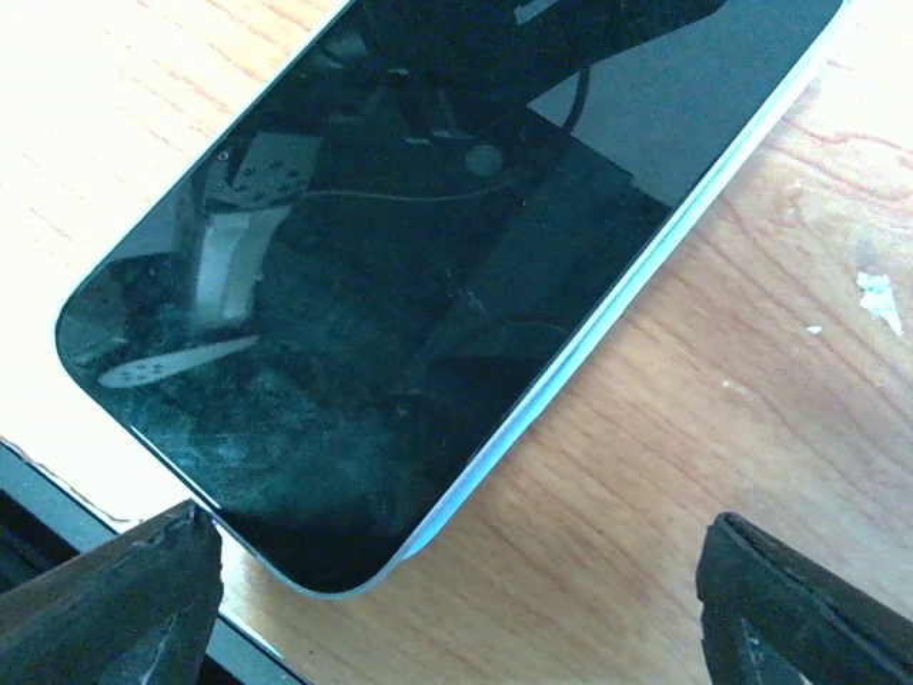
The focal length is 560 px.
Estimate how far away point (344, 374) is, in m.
0.09
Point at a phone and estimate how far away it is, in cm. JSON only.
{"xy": [350, 306], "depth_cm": 9.4}
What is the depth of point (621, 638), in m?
0.11
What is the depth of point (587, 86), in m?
0.10
